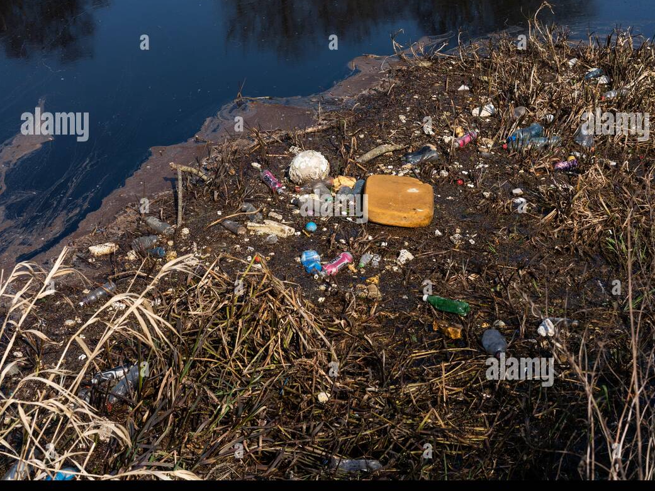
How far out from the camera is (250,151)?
4505 millimetres

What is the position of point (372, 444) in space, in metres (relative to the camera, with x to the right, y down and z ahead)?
(0.17, 0.74, 2.56)

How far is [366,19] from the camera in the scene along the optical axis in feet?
22.4

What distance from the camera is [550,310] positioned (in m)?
3.19

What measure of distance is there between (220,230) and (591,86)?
2.81 meters

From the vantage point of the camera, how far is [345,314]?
124 inches

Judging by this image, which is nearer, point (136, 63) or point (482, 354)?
point (482, 354)

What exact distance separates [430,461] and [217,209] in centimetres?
202

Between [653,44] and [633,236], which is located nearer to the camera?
[633,236]

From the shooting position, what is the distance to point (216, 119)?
4988 millimetres

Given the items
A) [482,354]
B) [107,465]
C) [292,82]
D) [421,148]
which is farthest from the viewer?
[292,82]

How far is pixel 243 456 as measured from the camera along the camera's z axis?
247cm

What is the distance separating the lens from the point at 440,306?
3.22 metres

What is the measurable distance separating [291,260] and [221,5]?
437 cm

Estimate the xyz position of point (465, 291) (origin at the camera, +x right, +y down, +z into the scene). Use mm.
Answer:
(670, 223, 3333)

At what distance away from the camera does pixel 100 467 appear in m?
2.42

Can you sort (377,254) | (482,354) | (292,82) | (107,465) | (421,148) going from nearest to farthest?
(107,465)
(482,354)
(377,254)
(421,148)
(292,82)

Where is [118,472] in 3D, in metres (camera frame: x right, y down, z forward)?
(-0.65, 0.71, 2.17)

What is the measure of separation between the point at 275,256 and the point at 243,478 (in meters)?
1.41

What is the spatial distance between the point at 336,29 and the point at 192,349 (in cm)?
459

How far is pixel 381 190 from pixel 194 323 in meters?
1.49

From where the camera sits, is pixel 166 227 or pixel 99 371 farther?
pixel 166 227
